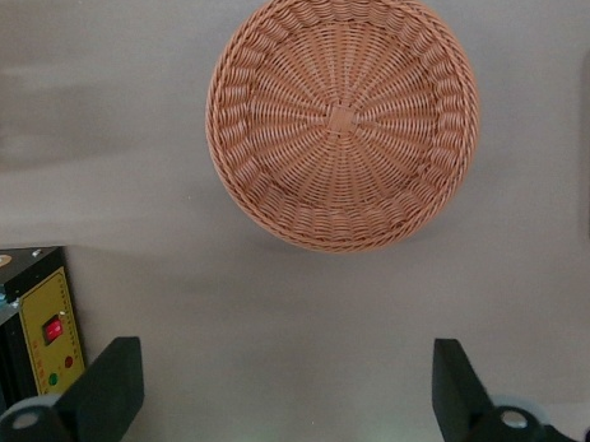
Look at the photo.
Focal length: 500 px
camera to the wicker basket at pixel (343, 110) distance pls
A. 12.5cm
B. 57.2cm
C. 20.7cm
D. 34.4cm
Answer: B
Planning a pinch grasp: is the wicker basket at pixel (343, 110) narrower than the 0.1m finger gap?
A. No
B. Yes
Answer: A
